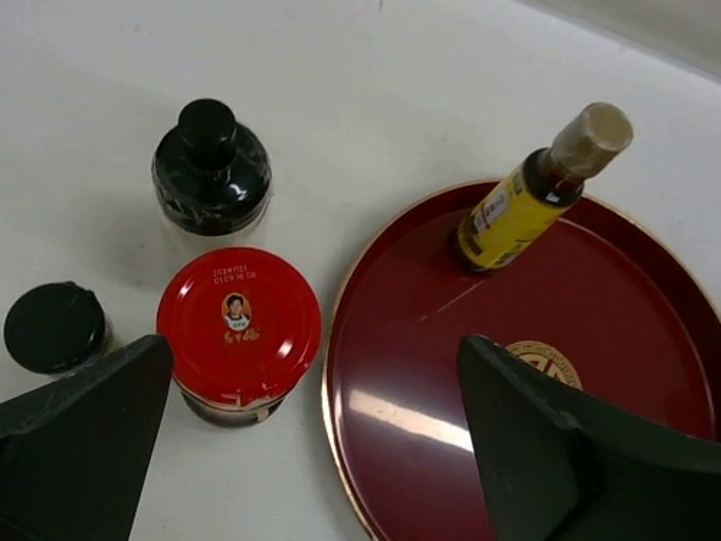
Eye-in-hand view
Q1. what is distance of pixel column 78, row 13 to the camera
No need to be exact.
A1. Estimated at 41 centimetres.

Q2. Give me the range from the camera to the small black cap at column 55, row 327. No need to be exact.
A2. 23 centimetres from the camera.

